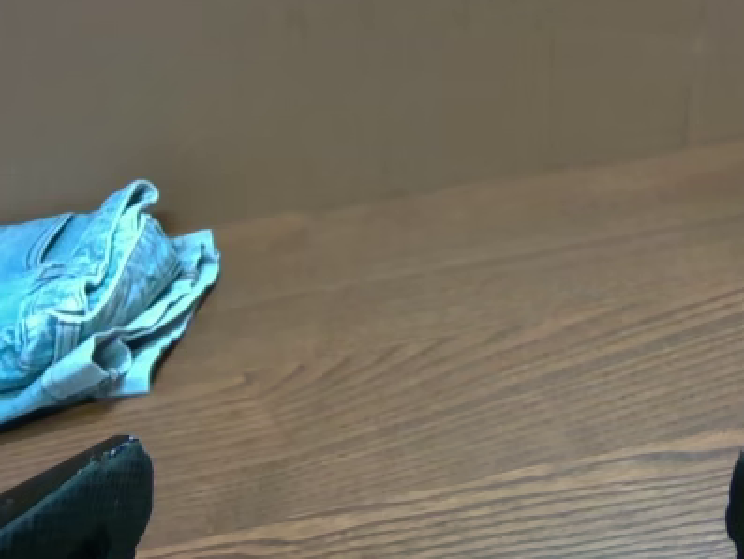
Only counting the approach direction, the denim at x=23, y=317 is forward of the fingertip plane by 280 mm.
Horizontally, the denim at x=23, y=317 is offset from the gripper to the left.
